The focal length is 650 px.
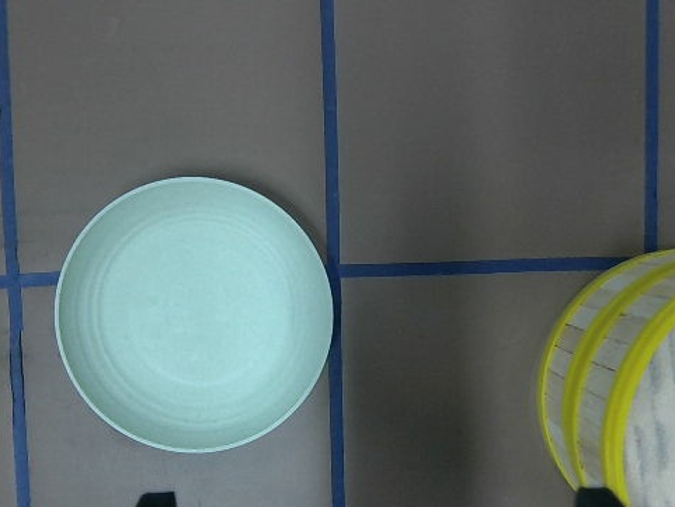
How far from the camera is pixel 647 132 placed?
49.6 centimetres

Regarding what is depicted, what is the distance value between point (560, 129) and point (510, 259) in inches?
4.09

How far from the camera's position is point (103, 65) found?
1.584 feet

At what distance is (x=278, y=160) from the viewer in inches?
19.26

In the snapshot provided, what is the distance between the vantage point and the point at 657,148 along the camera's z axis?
0.497 m

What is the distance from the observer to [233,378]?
48.7 cm

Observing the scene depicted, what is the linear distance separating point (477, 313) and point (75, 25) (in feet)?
1.216

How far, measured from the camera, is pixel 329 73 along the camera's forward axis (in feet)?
1.602

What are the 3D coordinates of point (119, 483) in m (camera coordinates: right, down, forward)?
(-0.167, 0.177, 0.490)

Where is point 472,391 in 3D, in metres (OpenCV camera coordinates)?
(0.103, 0.105, 0.497)

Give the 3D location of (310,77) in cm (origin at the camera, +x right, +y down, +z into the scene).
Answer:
(-2.0, -13.1, 48.8)

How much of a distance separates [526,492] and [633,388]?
6.62 inches

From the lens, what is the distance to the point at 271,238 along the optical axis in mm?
482

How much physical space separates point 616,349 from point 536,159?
0.162m

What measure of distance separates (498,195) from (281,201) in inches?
6.47

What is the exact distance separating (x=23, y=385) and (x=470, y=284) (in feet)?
1.145

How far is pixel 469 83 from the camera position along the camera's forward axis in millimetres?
491

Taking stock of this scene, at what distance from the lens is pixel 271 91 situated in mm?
487
